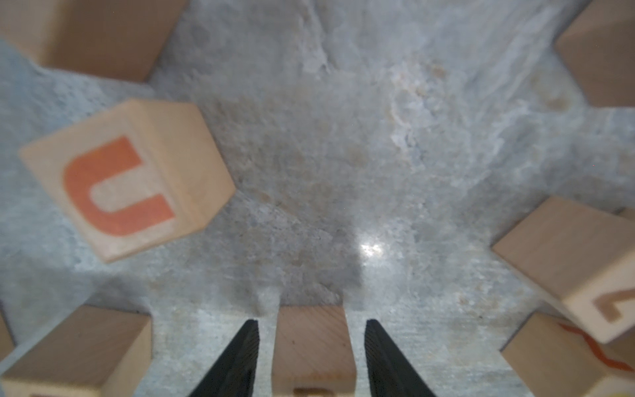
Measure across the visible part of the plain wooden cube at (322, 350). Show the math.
Physical size ≈ 2.9 cm
Opposite edges: (273, 352), (351, 350)
Size in pixels = √((351 − 273)² + (352 − 350)²) = 78 px
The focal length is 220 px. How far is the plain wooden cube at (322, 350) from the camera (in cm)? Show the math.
Distance from the camera = focal length × physical size ÷ size in pixels = 220 × 2.9 ÷ 78 = 8.2 cm
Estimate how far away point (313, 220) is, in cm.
8.8
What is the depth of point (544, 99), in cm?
7.6
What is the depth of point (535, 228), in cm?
8.5
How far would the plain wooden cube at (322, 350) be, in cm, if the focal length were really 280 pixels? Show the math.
Distance from the camera = focal length × physical size ÷ size in pixels = 280 × 2.9 ÷ 78 = 10.4 cm
